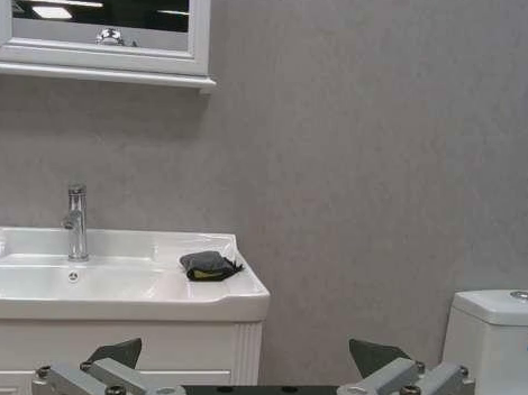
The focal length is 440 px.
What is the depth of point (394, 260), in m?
1.253
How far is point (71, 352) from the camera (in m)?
0.721
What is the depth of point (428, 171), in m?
1.211
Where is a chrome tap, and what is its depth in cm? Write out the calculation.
Location: (74, 221)
Opposite edges: (73, 184), (76, 260)
Span in pixels = sqrt((76 - 73)^2 + (260 - 184)^2) = 76 px
True span: about 18.8 cm
Distance = focal length * true span / span in pixels = 440 * 18.8 / 76 = 108.8 cm
